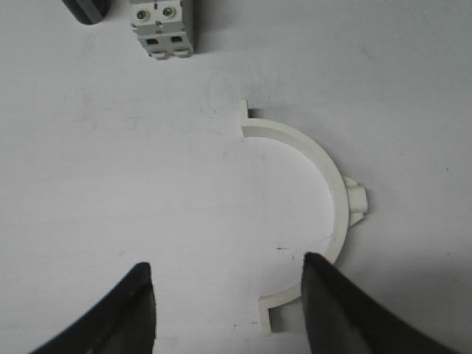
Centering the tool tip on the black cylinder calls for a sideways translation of 10.8 centimetres to the left.
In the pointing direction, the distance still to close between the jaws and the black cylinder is 23.0 centimetres.
